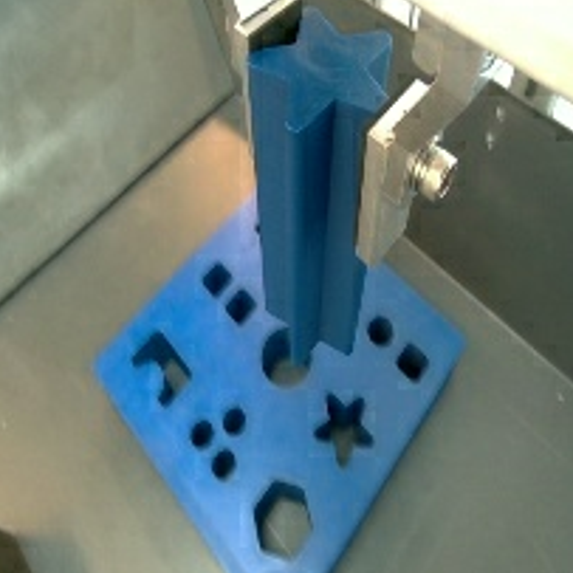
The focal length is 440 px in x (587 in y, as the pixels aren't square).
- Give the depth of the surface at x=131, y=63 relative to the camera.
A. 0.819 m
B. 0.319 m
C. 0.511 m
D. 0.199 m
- C
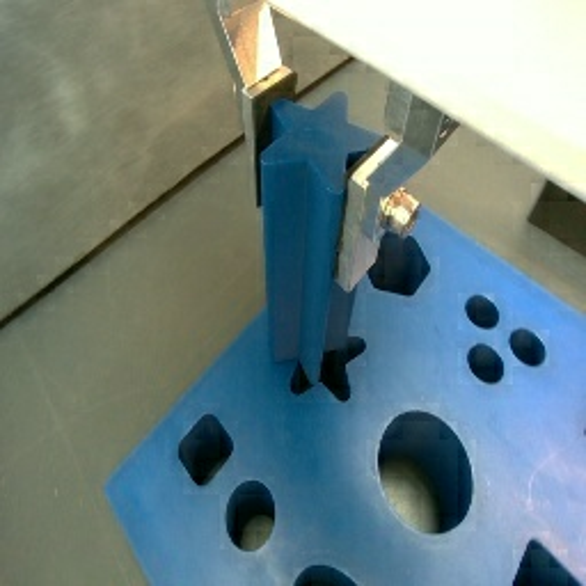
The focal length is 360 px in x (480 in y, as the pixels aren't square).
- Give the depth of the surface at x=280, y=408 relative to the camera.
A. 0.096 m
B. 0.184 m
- B
